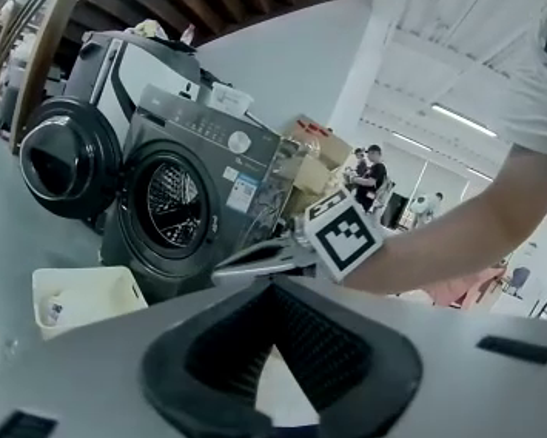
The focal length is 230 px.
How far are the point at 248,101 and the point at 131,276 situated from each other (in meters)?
0.82

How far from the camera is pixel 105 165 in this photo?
0.73m

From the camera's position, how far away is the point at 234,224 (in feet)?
2.34

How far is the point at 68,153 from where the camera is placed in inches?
24.53

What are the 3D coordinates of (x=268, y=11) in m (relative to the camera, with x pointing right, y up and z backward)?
(-0.032, 1.962, -1.652)

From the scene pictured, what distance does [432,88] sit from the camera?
285.9 centimetres

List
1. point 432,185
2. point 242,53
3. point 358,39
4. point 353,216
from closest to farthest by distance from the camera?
1. point 353,216
2. point 358,39
3. point 242,53
4. point 432,185

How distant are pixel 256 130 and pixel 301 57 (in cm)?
172.4

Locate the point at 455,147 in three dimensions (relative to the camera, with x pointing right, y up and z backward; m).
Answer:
(4.134, 1.384, -4.328)

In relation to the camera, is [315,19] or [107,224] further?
[315,19]

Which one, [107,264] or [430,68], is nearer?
[107,264]

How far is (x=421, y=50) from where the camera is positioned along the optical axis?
192.0cm

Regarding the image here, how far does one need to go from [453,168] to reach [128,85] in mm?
6121

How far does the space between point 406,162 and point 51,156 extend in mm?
5883

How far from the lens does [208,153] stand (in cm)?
67.4

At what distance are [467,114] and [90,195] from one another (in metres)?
4.88

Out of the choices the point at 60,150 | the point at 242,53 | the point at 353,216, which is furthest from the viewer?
the point at 242,53

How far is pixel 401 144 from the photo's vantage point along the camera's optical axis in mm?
4832

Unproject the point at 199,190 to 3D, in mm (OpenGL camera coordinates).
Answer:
(-237, 85, -723)

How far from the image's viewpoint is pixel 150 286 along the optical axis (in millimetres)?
891

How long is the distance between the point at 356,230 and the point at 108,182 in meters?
0.90

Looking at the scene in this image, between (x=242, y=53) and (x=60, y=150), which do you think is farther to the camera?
(x=242, y=53)

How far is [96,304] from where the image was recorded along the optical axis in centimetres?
79.4
